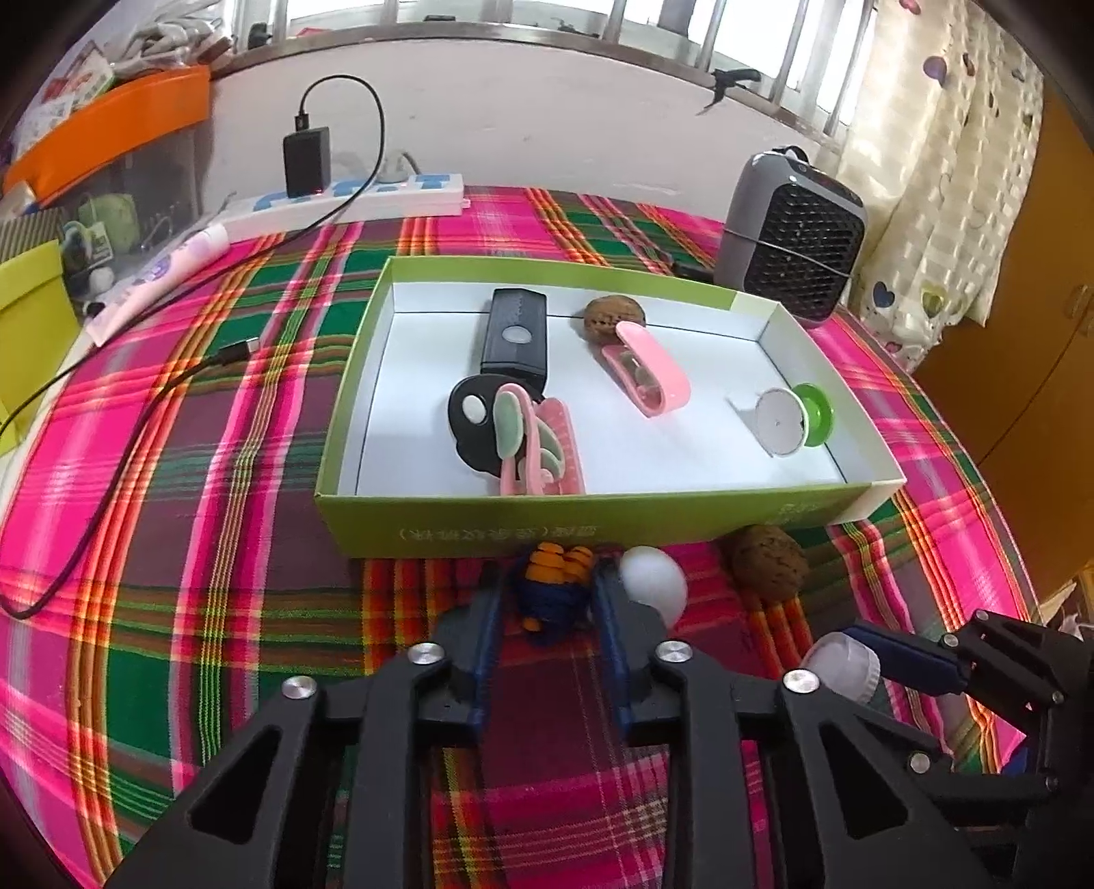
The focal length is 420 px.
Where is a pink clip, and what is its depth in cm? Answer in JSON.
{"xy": [647, 371], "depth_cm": 17.8}
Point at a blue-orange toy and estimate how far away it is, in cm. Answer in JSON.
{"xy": [552, 585], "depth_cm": 11.4}
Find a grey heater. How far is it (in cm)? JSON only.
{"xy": [795, 226], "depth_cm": 22.0}
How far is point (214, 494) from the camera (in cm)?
12.7
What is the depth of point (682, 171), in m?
0.472
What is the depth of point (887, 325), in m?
0.558
